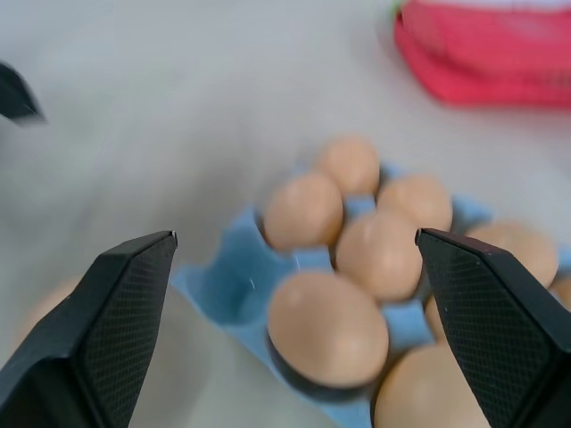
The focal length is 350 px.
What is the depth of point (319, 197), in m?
0.18
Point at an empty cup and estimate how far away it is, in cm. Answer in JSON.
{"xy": [234, 293], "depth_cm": 17.2}
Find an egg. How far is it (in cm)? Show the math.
Location: (325, 330)
Opposite edges: (268, 330), (387, 330)
Span in the image = 387 - 268 = 119 px
True span ≈ 4.6 cm
Distance from the camera = focal length × true span / span in the image = 350 × 4.6 / 119 = 13.5 cm
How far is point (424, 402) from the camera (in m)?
0.11
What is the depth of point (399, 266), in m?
0.15
